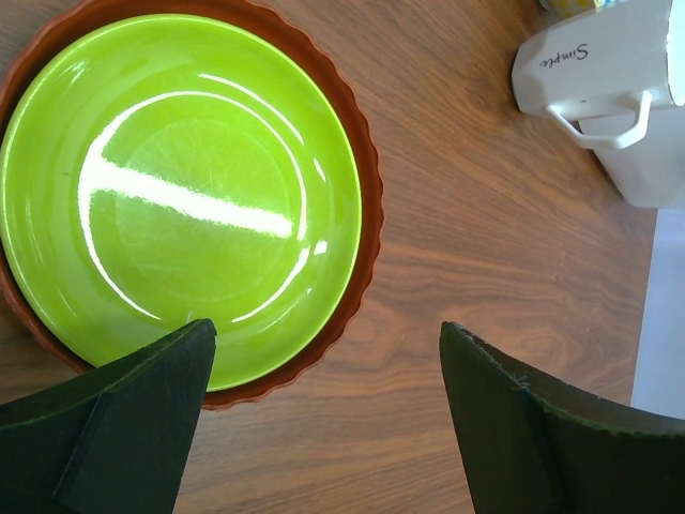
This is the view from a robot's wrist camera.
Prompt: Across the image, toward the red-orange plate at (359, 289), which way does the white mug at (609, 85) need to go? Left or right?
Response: left

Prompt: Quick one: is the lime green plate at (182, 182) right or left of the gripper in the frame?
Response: left

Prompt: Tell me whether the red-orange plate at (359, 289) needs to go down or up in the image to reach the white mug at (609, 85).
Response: up

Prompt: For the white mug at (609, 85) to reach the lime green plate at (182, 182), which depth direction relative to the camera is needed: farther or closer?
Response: closer

